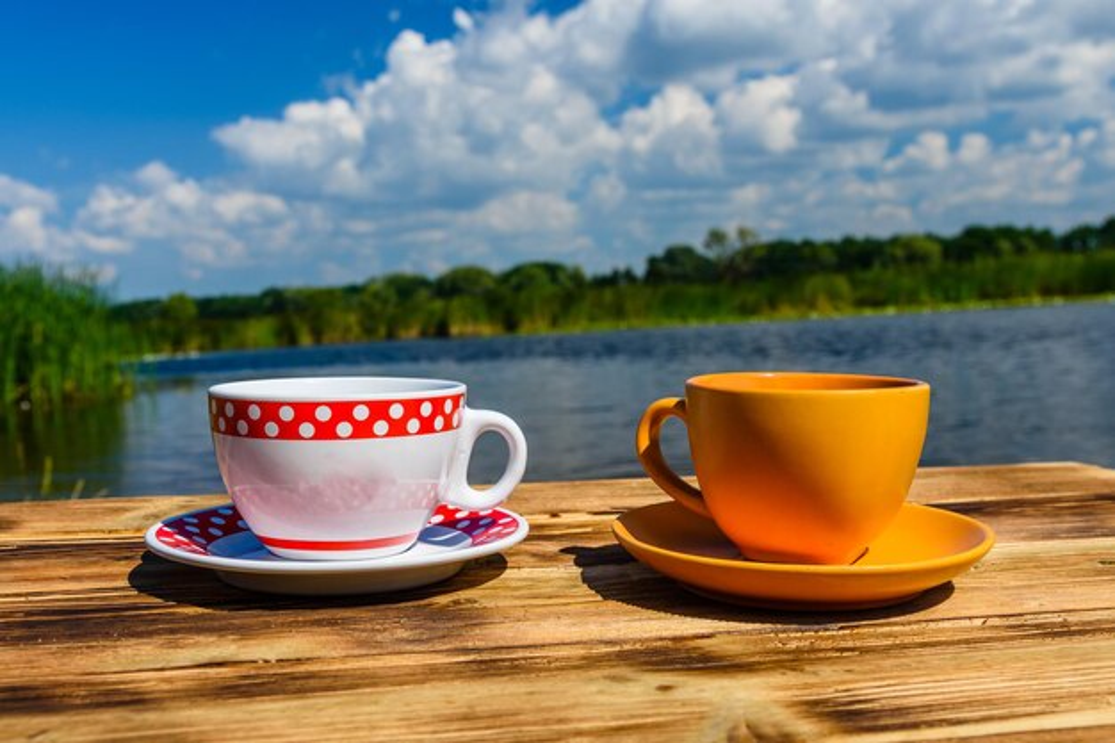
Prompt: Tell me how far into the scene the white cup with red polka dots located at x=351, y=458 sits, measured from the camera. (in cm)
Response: 54.5 cm

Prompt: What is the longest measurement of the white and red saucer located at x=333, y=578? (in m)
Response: 0.155 m

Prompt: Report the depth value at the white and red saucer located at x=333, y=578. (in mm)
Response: 551 mm

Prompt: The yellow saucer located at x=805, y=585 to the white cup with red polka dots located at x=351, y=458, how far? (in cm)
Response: 18.2 cm

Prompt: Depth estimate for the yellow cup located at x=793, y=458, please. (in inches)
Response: 21.2 in

